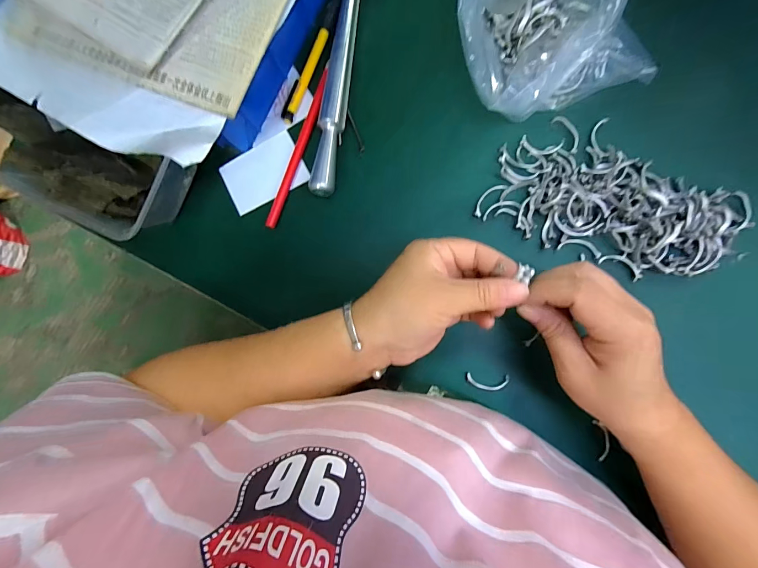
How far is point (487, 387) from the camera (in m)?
0.297
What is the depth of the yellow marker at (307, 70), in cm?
32.5
